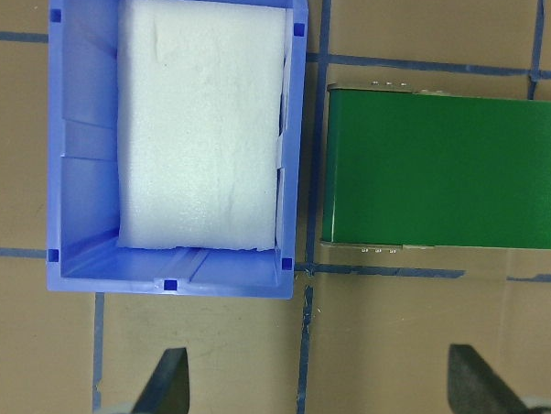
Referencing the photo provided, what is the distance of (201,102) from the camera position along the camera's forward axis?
444mm

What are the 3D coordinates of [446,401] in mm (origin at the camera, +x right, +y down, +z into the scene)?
(210, 239, 519)

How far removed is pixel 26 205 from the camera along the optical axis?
482mm

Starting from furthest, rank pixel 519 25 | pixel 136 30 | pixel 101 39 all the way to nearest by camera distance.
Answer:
pixel 519 25
pixel 136 30
pixel 101 39

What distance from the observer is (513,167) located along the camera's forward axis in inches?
16.59

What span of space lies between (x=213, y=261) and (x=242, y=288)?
0.239 feet

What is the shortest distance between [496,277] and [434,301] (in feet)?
0.264

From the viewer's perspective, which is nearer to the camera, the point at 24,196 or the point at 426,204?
the point at 426,204

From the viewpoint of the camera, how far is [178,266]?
0.399m

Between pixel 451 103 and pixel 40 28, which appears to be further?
pixel 40 28

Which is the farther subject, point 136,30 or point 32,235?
point 32,235

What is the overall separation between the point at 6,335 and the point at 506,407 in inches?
21.47

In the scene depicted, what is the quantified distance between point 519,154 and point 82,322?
0.510 m

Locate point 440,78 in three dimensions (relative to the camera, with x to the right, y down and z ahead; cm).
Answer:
(18.9, -14.7, 48.2)

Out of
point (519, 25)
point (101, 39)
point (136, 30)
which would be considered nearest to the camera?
point (101, 39)

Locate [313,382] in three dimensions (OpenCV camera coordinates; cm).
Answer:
(4.6, 21.1, 51.2)

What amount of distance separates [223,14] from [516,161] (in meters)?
0.333

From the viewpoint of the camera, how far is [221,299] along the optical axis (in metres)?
0.499

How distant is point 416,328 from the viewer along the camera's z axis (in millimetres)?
509

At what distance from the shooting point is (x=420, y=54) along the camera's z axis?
479 millimetres

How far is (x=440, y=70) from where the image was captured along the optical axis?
1.578ft

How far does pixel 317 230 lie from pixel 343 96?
160mm

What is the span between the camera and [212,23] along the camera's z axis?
0.439m
